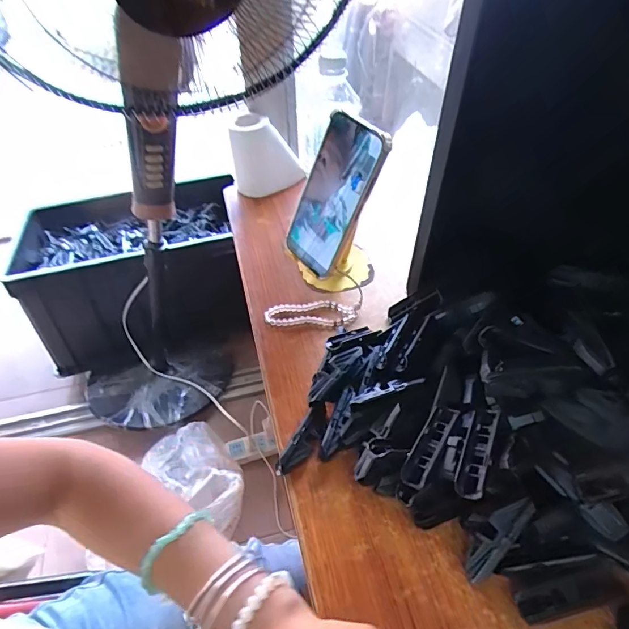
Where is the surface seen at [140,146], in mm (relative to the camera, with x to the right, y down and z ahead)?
(-259, -250, 647)

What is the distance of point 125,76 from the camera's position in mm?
572

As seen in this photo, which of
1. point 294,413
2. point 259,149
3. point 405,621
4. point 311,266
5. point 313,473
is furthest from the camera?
point 259,149

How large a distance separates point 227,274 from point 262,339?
2.040 ft

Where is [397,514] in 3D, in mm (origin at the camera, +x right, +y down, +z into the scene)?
(67, 162, 351)

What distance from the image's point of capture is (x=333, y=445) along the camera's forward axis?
0.375 metres

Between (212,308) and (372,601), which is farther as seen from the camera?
(212,308)

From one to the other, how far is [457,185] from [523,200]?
0.297 feet

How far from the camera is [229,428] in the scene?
3.271 feet

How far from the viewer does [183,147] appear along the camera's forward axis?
3.770 ft

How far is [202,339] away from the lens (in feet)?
3.923

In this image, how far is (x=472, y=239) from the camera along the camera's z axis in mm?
461

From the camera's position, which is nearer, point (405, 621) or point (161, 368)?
point (405, 621)

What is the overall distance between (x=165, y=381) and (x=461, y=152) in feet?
2.999

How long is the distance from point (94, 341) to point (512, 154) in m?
1.057

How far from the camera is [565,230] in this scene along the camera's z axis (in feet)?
1.562

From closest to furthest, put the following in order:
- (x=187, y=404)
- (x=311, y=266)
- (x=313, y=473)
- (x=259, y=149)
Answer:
(x=313, y=473)
(x=311, y=266)
(x=259, y=149)
(x=187, y=404)

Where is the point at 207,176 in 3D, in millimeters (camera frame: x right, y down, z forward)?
(-311, -402, 1265)

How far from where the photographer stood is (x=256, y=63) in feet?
1.664

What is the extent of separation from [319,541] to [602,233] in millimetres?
437

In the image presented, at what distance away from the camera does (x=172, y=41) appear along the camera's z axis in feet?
1.445

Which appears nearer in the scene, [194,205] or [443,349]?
[443,349]

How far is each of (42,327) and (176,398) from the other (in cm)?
36.8
